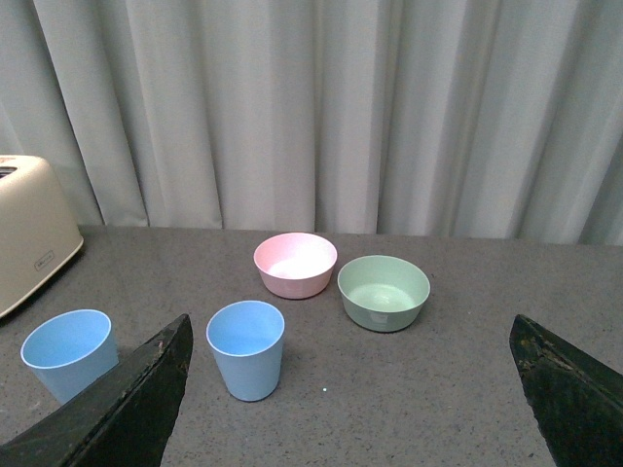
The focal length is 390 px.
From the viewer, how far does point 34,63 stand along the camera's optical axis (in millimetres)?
581

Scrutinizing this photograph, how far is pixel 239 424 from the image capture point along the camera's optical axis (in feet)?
1.26

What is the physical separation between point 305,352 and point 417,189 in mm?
372

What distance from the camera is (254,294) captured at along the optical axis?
0.56m

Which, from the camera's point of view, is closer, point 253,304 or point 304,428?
point 304,428

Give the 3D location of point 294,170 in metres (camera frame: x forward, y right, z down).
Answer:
(0.656, -0.030, -0.114)

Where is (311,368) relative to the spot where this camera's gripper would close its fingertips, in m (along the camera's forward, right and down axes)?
(0.345, -0.008, 0.127)

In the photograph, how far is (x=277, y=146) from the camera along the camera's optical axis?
2.069 ft

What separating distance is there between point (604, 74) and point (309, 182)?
47.7cm

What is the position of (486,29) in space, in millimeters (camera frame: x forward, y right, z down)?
(564, 256, -307)

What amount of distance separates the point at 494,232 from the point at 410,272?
0.881 feet

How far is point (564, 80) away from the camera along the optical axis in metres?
0.58

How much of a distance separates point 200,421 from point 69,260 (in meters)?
0.42

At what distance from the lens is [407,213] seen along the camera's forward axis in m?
0.72

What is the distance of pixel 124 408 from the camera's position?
0.228 ft

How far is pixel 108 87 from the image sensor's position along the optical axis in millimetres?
606

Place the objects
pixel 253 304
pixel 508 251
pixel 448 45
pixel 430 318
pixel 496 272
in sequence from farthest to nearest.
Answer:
pixel 508 251
pixel 496 272
pixel 448 45
pixel 430 318
pixel 253 304

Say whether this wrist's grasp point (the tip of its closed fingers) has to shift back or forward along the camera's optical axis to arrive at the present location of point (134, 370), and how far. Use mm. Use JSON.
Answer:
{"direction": "back", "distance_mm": 24}

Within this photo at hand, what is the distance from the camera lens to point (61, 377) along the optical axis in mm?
350

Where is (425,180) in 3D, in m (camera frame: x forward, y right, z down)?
(0.671, 0.197, -0.100)

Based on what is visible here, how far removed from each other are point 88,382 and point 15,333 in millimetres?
215

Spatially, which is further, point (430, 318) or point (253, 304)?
point (430, 318)

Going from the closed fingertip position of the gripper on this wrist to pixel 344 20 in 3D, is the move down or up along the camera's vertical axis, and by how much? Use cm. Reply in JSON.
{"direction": "up", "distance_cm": 33.1}

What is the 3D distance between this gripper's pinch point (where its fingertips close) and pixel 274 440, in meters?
0.32

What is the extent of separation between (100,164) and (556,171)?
788mm

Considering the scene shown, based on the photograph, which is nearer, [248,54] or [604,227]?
[248,54]

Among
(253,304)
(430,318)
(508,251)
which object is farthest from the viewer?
(508,251)
